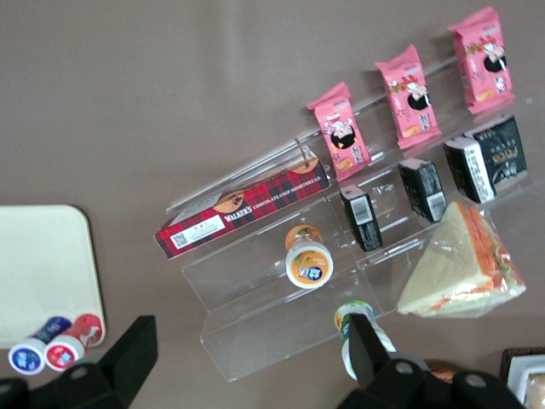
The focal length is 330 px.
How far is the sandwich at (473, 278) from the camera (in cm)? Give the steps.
Real size ~ 9.4 cm
Endpoints: (424, 252), (510, 298)
Size in pixels = sqrt((510 - 424)**2 + (298 - 252)**2) = 98 px
Distance = focal length * real size / size in pixels = 330 * 9.4 / 98 = 31.7 cm
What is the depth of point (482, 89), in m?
0.433
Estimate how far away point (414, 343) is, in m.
0.606
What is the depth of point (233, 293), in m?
0.568
